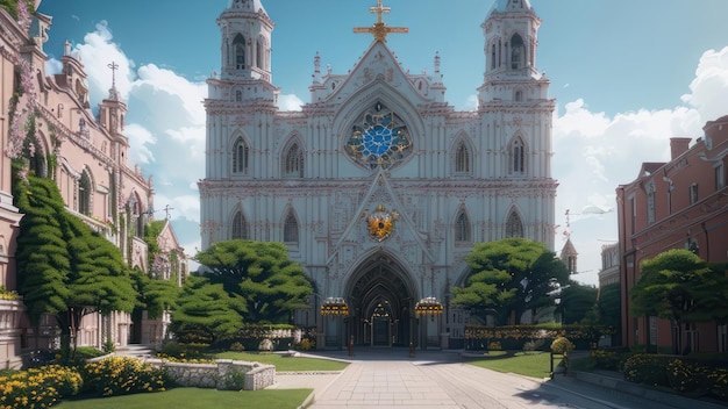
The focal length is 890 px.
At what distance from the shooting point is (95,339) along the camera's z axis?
173ft

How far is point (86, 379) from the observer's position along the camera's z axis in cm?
3120

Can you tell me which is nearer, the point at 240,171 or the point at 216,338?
the point at 216,338

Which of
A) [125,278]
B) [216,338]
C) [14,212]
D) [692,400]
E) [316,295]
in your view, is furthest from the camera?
[316,295]

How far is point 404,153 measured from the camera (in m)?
79.2

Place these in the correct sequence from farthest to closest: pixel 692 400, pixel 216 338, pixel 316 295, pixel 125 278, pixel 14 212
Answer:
1. pixel 316 295
2. pixel 216 338
3. pixel 125 278
4. pixel 14 212
5. pixel 692 400

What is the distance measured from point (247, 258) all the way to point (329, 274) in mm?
9172

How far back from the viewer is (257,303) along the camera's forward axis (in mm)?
68188

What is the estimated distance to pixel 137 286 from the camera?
59438 millimetres

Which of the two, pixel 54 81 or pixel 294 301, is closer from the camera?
pixel 54 81

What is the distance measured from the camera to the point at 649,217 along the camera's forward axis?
158 feet

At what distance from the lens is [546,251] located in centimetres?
6800

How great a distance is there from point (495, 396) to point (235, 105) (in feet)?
166

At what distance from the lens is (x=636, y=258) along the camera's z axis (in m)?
50.2

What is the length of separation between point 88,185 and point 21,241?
1464 centimetres

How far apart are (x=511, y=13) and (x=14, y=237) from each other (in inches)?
2123

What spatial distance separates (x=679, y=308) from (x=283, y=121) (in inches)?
1969

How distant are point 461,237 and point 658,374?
149 ft

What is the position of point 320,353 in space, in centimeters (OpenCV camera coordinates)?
(-321, 1101, 6581)

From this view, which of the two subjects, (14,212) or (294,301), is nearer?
(14,212)

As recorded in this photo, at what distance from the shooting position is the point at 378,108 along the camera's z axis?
79.8m

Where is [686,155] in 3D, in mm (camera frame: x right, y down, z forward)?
(14822, -2270, 41031)

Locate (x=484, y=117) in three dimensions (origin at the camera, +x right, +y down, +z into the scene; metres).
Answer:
(10.53, -7.58, 78.19)
